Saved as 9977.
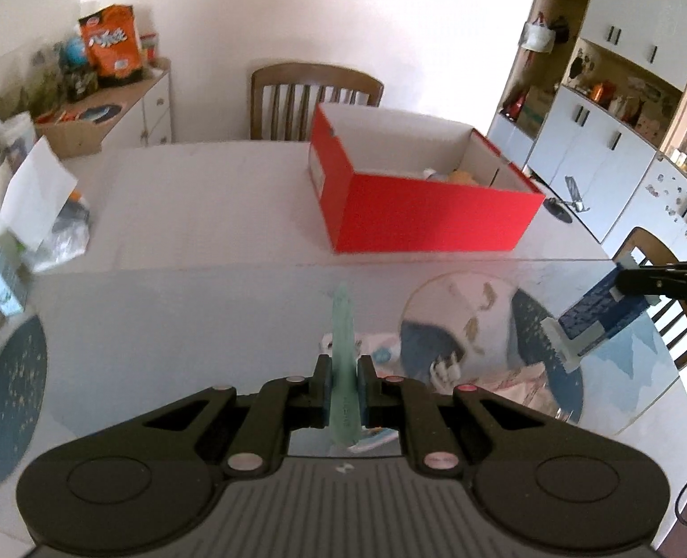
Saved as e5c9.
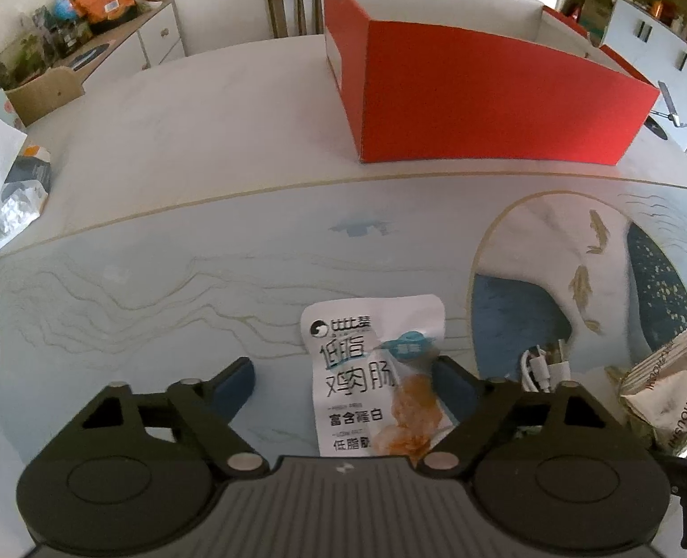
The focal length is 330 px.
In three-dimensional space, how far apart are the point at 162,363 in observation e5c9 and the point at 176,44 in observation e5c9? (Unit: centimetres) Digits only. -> 100.6
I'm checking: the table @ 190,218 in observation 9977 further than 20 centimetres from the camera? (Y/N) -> Y
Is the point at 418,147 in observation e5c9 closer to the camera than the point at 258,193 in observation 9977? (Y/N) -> Y
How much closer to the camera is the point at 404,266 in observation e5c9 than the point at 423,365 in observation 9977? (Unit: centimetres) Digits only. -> 11.5
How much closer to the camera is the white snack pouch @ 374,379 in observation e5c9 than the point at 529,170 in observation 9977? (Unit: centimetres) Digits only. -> 229.9
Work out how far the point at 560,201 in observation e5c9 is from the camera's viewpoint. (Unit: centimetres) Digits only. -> 22.0
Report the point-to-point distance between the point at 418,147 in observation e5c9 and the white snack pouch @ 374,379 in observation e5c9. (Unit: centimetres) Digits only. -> 16.2
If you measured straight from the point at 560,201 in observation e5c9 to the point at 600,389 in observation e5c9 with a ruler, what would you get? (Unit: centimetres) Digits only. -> 14.7
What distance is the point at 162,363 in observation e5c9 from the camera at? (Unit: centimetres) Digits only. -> 16.1
